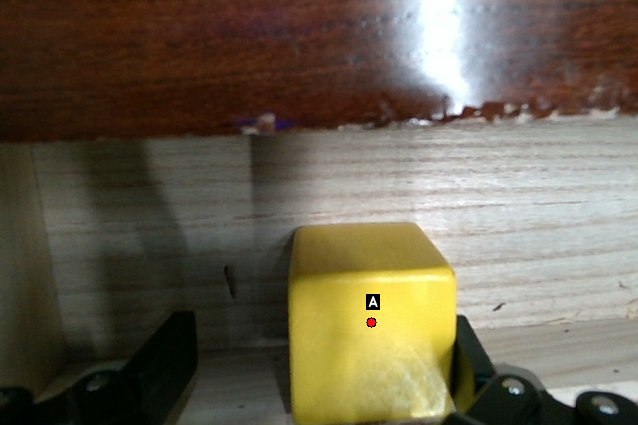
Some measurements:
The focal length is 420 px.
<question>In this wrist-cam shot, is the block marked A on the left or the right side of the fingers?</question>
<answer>right</answer>
